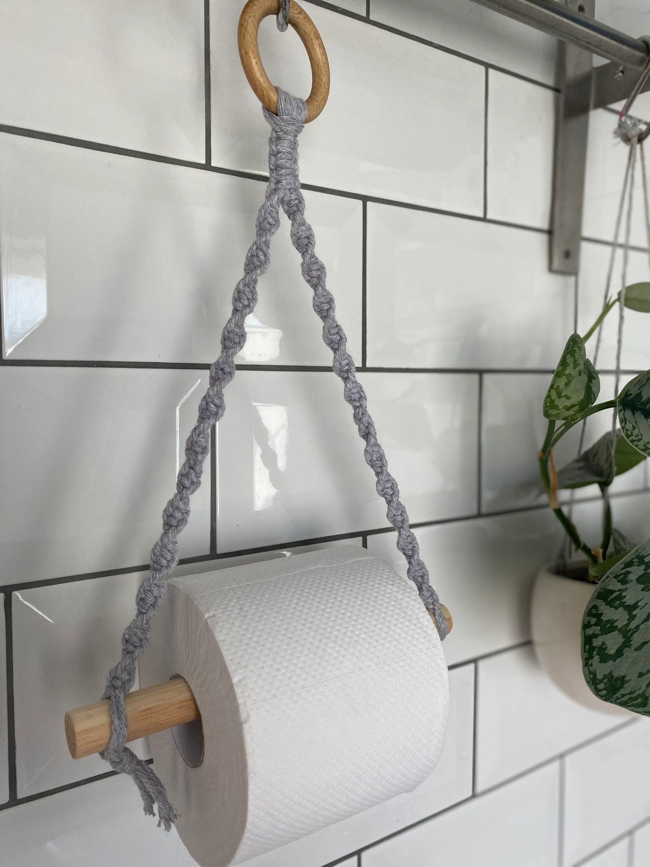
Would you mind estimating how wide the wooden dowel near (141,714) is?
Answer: 1.8cm
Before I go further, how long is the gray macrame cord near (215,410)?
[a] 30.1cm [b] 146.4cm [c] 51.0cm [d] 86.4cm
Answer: a
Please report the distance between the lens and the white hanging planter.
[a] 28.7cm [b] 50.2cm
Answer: b
